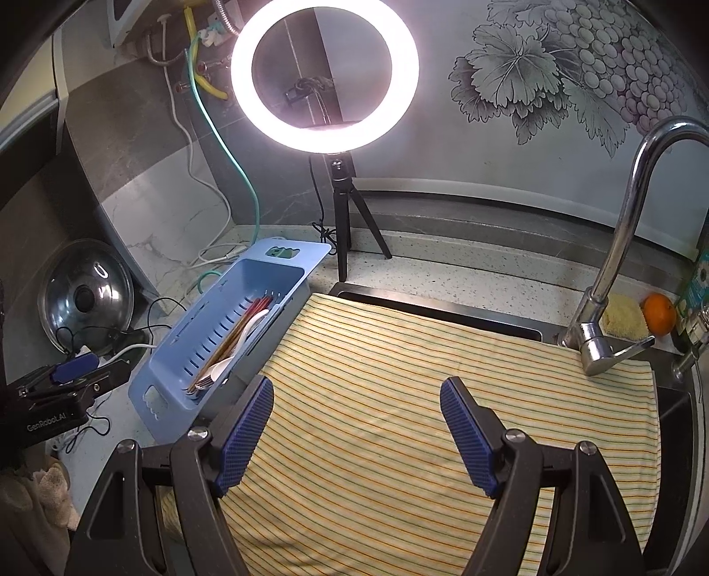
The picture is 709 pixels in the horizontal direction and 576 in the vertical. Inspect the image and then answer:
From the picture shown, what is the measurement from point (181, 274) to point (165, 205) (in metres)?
0.176

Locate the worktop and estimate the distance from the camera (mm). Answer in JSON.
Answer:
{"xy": [443, 284], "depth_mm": 435}

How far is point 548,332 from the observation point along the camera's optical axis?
31.9 cm

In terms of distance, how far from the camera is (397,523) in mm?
186

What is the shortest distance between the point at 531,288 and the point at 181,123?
81.4 centimetres

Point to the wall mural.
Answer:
(576, 57)

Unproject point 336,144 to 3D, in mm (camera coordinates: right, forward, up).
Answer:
(-27, 323, 222)

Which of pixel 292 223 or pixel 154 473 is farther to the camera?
pixel 292 223

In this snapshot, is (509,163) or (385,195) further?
(385,195)

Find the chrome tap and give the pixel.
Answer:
[620,247]

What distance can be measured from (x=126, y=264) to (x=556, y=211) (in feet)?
3.066

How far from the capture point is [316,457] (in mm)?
249

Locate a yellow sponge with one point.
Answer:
(622, 320)

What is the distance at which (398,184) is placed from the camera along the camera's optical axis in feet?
1.514

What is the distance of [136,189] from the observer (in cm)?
40.4

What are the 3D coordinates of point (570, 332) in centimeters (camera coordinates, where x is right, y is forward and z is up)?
(27.7, 27.2, -3.1)

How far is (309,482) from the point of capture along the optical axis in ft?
0.755

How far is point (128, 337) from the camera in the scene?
1.636 ft

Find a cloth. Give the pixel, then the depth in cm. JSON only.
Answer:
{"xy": [399, 402], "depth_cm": 27.5}

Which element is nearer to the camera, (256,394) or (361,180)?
(256,394)

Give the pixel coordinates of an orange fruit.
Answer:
[660, 313]

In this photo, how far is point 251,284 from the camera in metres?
0.487

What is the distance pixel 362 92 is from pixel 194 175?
0.445m
